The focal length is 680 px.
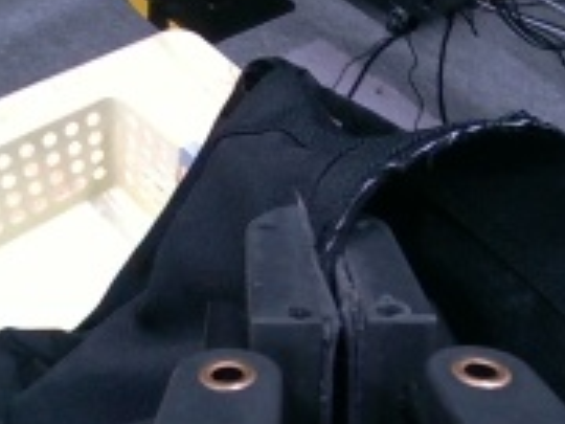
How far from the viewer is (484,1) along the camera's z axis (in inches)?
76.66

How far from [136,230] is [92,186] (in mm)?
42

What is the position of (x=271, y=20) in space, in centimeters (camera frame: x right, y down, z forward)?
(-3.0, -49.4, 176.0)

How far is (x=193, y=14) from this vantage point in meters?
1.698

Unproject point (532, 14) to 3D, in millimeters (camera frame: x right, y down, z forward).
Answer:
(701, -558, 1956)

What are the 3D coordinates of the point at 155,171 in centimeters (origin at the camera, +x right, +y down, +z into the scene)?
(-7.9, -2.5, 41.6)

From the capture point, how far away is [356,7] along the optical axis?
6.108 ft

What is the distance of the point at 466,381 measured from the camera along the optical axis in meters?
0.070

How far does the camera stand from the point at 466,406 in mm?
66

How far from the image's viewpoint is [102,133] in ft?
1.378

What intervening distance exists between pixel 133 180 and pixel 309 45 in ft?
4.455

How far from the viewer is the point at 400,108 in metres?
1.619

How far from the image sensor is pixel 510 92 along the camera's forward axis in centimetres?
171.6

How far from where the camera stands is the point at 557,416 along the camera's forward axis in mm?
64

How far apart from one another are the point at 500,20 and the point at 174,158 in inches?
68.09

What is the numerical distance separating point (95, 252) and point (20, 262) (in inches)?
1.80
